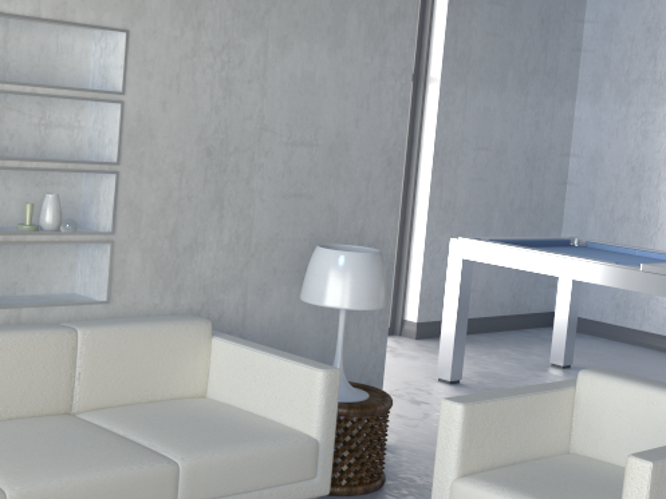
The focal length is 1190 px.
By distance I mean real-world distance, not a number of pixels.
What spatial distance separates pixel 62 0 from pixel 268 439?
1.63 m

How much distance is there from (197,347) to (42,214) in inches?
28.7

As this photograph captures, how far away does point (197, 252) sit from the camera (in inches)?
180

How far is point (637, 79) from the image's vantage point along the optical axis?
851 cm

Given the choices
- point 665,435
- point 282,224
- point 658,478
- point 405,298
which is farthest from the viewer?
point 405,298

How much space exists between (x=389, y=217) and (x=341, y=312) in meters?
0.76

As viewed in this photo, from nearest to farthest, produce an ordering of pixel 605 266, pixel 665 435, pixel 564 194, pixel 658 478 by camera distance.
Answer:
pixel 658 478 < pixel 665 435 < pixel 605 266 < pixel 564 194

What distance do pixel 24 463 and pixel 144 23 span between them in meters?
1.68

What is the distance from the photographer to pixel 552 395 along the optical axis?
3.95 m

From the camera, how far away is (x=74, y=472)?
3345 mm

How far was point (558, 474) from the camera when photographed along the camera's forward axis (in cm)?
371

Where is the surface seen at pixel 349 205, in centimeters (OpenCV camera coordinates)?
(7, -19, 509)

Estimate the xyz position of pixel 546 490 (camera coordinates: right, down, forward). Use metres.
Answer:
(0.63, 0.71, 3.53)

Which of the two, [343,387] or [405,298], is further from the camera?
[405,298]

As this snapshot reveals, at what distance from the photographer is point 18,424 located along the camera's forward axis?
12.3 feet

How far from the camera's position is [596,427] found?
13.0 ft

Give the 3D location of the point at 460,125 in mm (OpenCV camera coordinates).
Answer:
(860, -842, 8012)

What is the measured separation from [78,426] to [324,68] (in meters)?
1.87

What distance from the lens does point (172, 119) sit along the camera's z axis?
4391mm

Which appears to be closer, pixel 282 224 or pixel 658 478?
pixel 658 478

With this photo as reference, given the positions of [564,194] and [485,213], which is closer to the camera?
[485,213]

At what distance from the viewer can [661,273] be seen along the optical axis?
5719 mm

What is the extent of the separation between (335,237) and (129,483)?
1.87m
